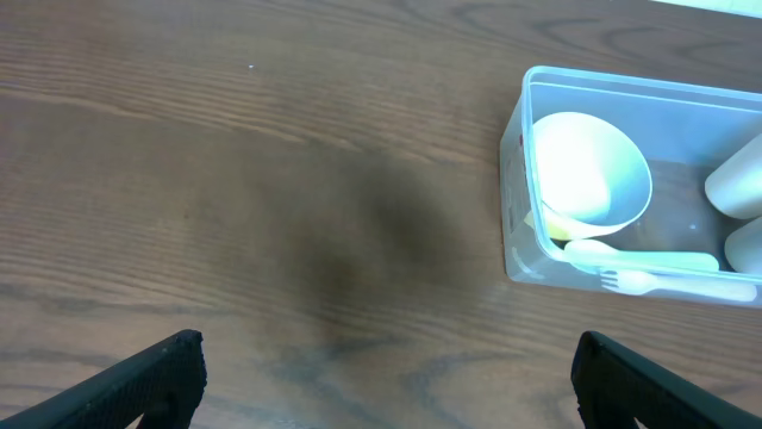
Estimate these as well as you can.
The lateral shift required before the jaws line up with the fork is 21 cm right.
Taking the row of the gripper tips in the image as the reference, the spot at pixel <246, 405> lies below it.
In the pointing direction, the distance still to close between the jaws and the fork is 19 cm.
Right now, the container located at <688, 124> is 44 cm from the gripper tips.
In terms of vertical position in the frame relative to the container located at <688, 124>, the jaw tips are further down.
